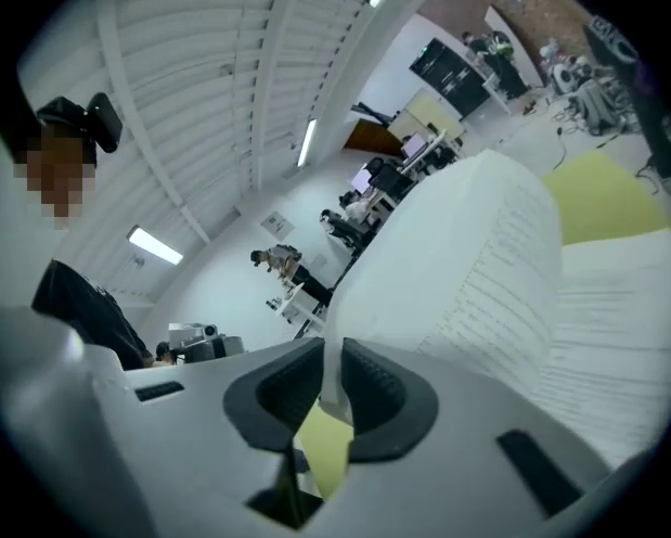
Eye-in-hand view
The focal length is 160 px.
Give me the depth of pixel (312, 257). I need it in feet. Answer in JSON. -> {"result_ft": 11.8}
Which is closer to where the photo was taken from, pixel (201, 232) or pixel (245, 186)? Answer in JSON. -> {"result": "pixel (201, 232)"}
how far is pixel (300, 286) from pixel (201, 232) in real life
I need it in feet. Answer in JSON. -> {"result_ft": 7.1}
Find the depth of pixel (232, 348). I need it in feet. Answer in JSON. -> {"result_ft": 0.6}
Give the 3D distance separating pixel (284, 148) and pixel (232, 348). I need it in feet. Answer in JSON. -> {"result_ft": 13.4}
